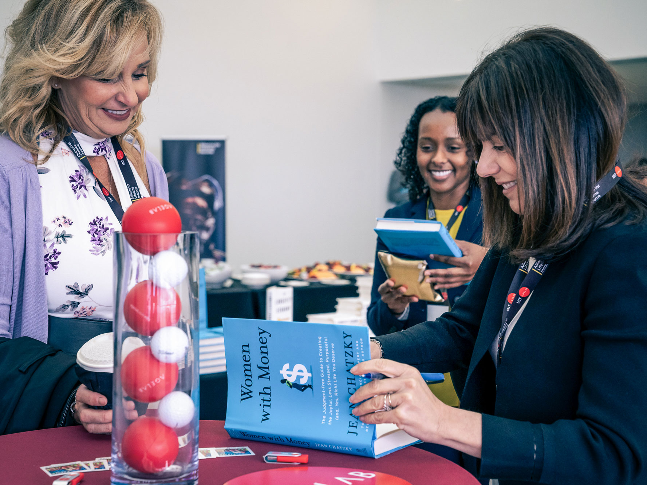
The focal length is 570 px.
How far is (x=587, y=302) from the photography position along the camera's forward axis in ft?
3.24

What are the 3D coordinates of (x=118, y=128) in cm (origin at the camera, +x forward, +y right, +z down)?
(153, -55, -31)

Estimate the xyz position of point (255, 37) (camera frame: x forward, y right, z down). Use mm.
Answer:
(6890, -826, -2489)

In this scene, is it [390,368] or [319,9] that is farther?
[319,9]

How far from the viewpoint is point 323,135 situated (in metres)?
7.61

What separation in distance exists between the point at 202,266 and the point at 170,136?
2257mm

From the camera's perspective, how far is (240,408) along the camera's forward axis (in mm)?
1105

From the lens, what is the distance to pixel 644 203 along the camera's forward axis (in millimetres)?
1052

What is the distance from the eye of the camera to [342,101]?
7.75 metres

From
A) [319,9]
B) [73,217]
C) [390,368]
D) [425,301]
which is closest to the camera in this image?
[390,368]

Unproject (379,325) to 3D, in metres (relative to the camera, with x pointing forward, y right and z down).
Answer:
(2.09, 0.21, 0.30)

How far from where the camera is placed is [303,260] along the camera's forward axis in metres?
7.53

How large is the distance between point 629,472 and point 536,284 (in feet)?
1.16

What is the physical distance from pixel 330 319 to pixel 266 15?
199 inches

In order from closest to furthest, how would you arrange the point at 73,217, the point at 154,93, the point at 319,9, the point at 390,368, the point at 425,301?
the point at 390,368, the point at 73,217, the point at 425,301, the point at 154,93, the point at 319,9

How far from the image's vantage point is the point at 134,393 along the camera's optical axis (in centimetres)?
81

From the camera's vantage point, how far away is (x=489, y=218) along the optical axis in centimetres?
135

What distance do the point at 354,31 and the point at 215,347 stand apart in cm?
635

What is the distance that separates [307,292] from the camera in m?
4.08

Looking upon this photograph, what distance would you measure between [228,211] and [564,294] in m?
6.05

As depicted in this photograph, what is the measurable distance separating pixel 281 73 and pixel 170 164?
6.69 ft

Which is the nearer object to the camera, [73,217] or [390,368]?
[390,368]

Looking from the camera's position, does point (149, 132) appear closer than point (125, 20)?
No
